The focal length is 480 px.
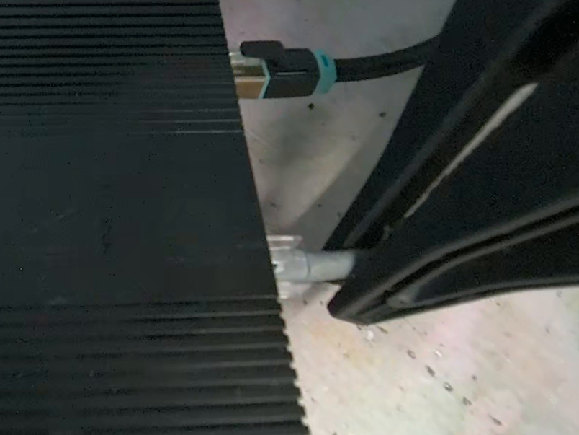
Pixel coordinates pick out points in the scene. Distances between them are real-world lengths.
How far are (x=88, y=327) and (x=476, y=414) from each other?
12.2cm

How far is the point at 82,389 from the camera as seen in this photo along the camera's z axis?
3.10 inches

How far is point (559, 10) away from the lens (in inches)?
3.76

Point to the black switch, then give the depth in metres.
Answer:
(116,200), 0.099 metres

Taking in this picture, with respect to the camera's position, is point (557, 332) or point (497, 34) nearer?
point (497, 34)

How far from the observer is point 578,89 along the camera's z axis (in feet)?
0.295

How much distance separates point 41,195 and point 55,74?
3.4cm

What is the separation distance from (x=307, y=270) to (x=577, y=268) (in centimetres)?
5.2

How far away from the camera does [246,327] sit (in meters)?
0.095

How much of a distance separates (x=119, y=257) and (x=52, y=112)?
40 millimetres

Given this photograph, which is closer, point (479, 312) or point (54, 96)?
point (54, 96)

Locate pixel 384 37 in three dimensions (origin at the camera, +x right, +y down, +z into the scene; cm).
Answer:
(3.2, -6.3, 20.4)

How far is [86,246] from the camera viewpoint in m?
0.092

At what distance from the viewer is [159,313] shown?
0.090 metres

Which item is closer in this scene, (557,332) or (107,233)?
(107,233)

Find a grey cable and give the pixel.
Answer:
(328, 265)

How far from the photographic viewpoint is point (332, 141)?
0.598 ft

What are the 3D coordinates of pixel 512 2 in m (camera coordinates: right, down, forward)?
(0.035, -0.034, 0.100)

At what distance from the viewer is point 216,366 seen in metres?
0.089
